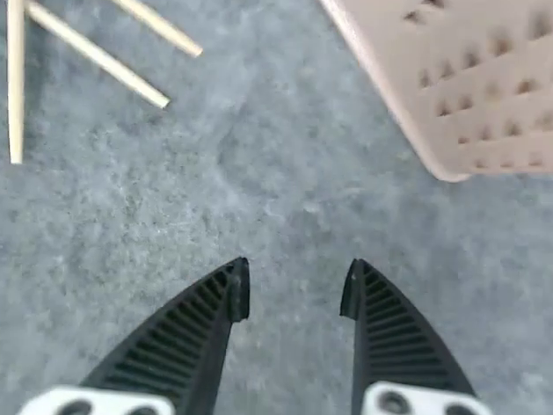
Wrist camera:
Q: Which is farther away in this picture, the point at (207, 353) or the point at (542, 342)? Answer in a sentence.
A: Of the two, the point at (207, 353) and the point at (542, 342), the farther is the point at (542, 342).
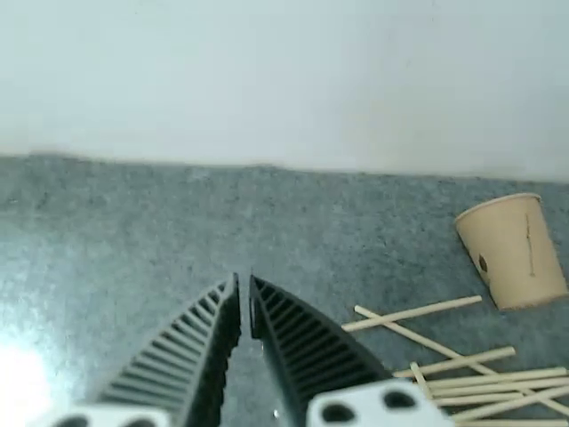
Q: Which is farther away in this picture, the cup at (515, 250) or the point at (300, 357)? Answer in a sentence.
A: Of the two, the cup at (515, 250) and the point at (300, 357), the farther is the cup at (515, 250).
